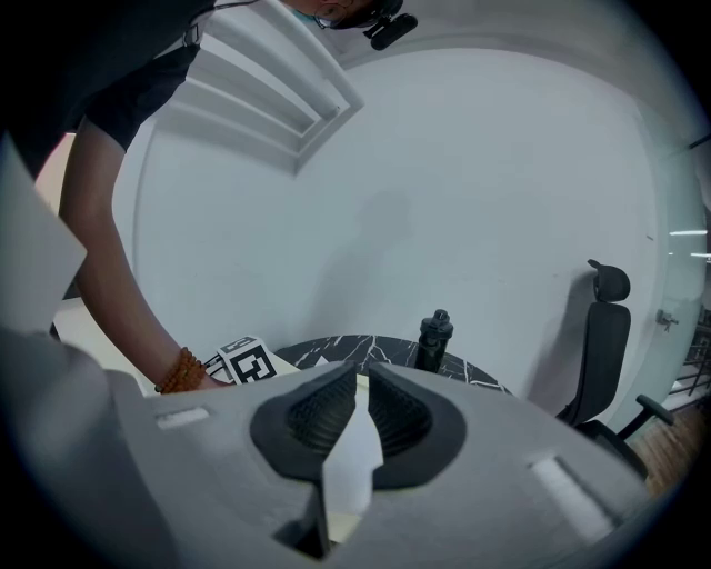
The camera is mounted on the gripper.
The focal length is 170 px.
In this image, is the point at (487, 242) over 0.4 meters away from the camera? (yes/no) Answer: yes
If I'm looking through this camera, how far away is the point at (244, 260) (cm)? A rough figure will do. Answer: 90 centimeters
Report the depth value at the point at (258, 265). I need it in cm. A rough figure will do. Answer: 98 centimeters
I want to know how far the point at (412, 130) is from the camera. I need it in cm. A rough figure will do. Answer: 70 centimeters
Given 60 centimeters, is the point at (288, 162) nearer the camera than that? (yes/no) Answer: no
